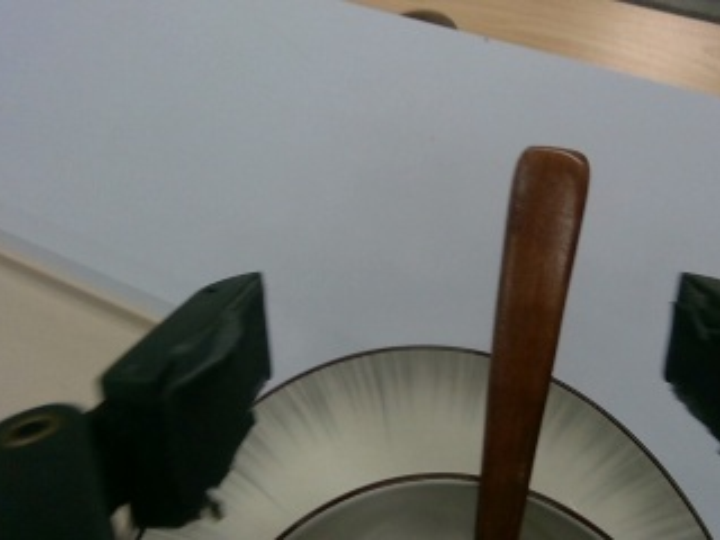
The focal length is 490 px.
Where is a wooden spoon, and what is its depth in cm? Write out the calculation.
Position in the image: (552, 174)
Opposite edges: (493, 339), (553, 349)
Apparent size = √((553 - 493)² + (349 - 339)²) = 61 px
Real size ≈ 1.3 cm
Distance = focal length × real size / apparent size = 490 × 1.3 / 61 = 10.4 cm
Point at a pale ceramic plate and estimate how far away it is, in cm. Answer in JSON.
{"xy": [374, 421], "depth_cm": 17.7}
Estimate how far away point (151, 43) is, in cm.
29.8
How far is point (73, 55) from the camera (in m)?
0.295
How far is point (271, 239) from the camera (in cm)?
23.0
